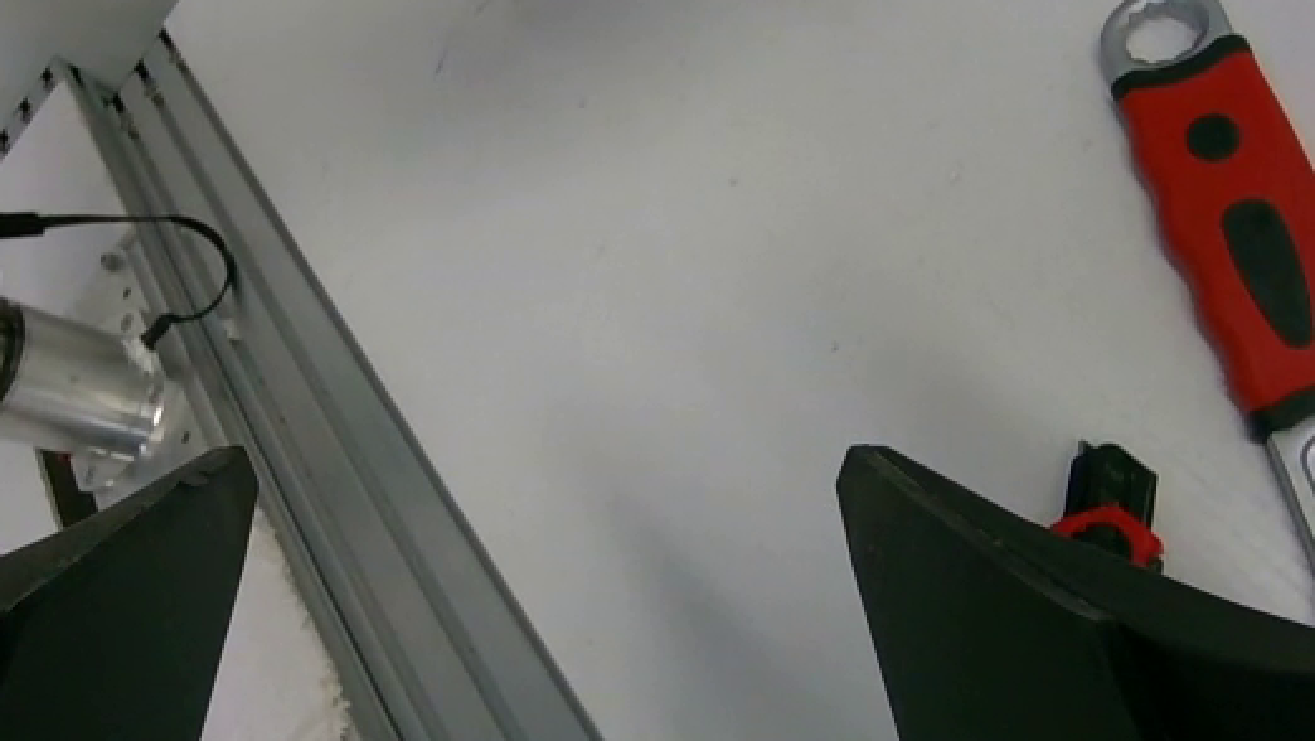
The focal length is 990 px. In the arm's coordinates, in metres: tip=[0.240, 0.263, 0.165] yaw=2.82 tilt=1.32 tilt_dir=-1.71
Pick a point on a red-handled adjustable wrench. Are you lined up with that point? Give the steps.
Red-handled adjustable wrench: at (1258, 248)
Where the gripper would land if lowered straight down: (903, 602)
Error right in the image ≈ 0.106 m
Error up in the image ≈ 0.073 m
Image right, in the arm's axes = (cos(yaw), sin(yaw)) = (cos(2.82), sin(2.82)) = (-0.949, 0.316)
Image up, in the arm's axes = (-sin(yaw), cos(yaw)) = (-0.316, -0.949)
Move = error right × image right + error up × image up = 0.106 × (-0.949, 0.316) + 0.073 × (-0.316, -0.949) = (-0.124, -0.036) m
New position = tip + move = (0.240, 0.263) + (-0.124, -0.036) = (0.116, 0.227) m
Length of the move = √((-0.124)² + (-0.036)²) = 0.129 m
Lined up (within 0.02 m)? 0.129 ≥ 0.02, so no
